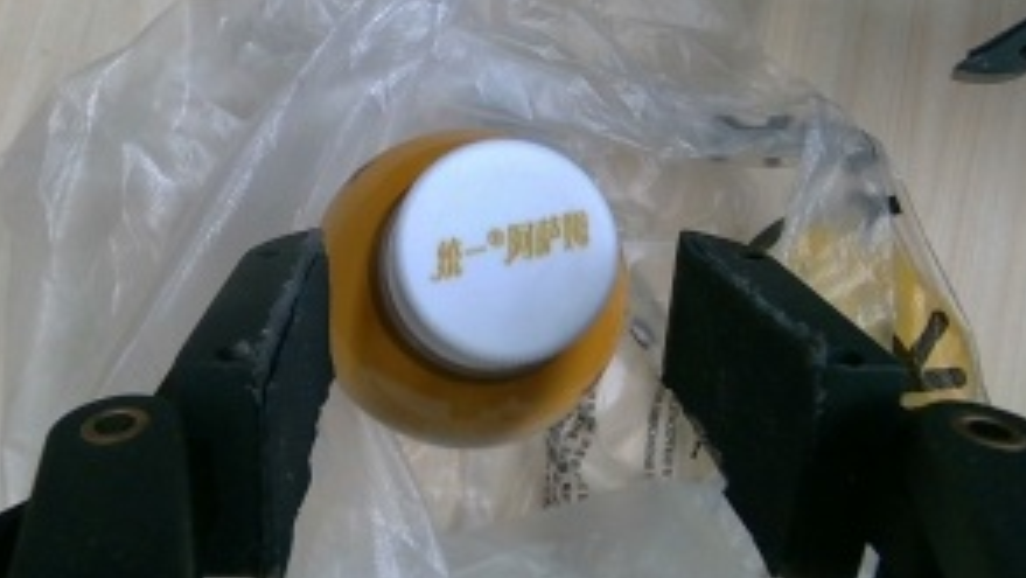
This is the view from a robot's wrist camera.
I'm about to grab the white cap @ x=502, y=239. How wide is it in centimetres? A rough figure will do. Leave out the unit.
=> 3
